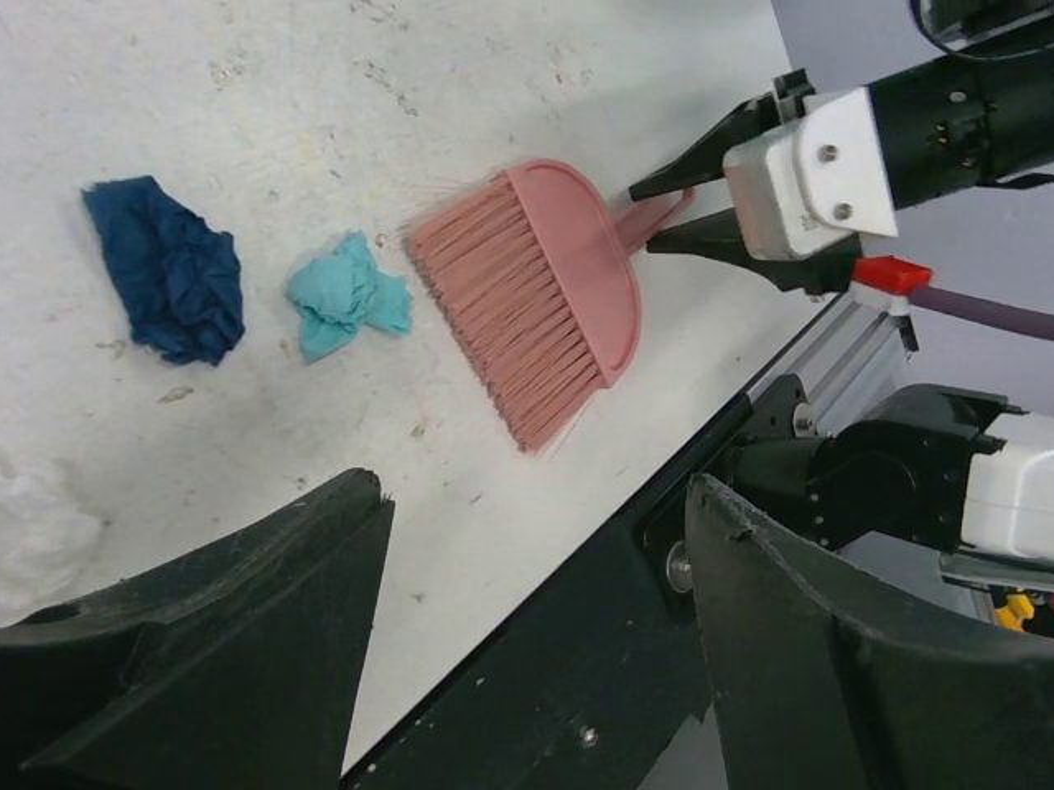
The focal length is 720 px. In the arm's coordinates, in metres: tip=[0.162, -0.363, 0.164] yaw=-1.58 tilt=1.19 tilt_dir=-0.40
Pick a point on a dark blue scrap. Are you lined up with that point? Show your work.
Dark blue scrap: at (165, 269)
Spot straight below the gripper: (256, 491)
Gap right in the image: about -0.041 m
Gap up in the image: about 0.071 m
Image right, in the arm's axes = (cos(yaw), sin(yaw)) = (cos(-1.58), sin(-1.58)) = (-0.009, -1.000)
Image up, in the arm's axes = (-sin(yaw), cos(yaw)) = (1.000, -0.009)
Move = gap right * image right + gap up * image up = -0.041 * (-0.009, -1.000) + 0.071 * (1.000, -0.009) = (0.071, 0.040) m
New position = tip + move = (0.162, -0.363) + (0.071, 0.040) = (0.233, -0.323) m
Distance to move = sqrt(0.071^2 + 0.040^2) = 0.081 m
Lined up (within 0.02 m)? 0.081 >= 0.02, so no
